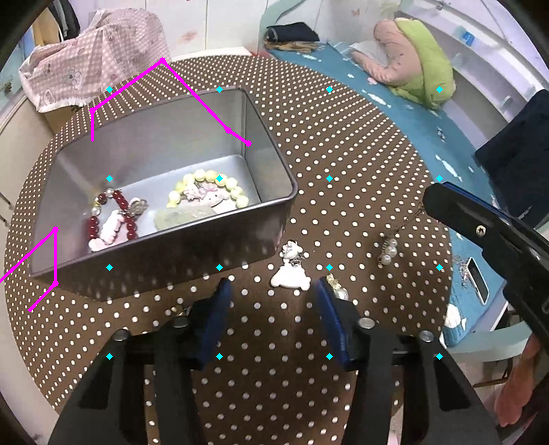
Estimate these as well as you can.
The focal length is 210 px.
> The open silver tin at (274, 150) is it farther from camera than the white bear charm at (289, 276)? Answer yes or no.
No.
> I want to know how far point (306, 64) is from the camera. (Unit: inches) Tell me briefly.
35.5 in from the camera.
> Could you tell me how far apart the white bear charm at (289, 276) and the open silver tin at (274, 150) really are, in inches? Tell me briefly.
I get 3.0 in.
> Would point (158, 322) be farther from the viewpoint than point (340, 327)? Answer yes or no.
Yes.
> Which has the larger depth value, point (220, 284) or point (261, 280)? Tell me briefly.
That's point (261, 280).
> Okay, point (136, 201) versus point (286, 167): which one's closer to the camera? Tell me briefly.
Should be point (286, 167).
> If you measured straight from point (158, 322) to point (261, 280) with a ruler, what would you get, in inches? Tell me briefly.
Close to 2.9 in.
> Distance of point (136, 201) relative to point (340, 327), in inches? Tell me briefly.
Around 6.1 in, point to point.
